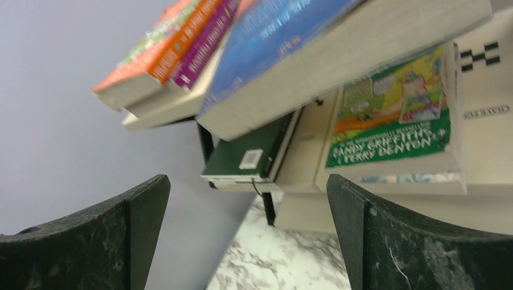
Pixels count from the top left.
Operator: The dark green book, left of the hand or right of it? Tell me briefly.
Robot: My answer: left.
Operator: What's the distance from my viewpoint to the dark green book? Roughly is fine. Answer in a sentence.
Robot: The depth is 401 millimeters.
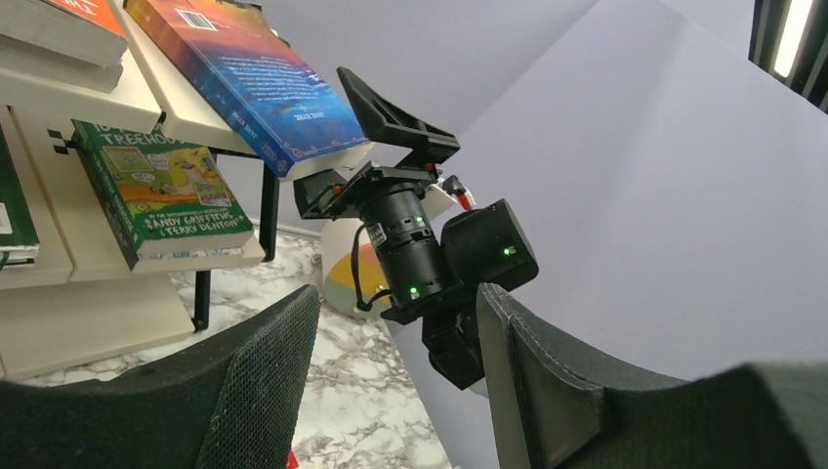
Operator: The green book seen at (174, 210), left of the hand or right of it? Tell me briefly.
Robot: My answer: left.
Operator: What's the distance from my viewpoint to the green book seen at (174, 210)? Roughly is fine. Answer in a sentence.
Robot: The depth is 465 millimeters.
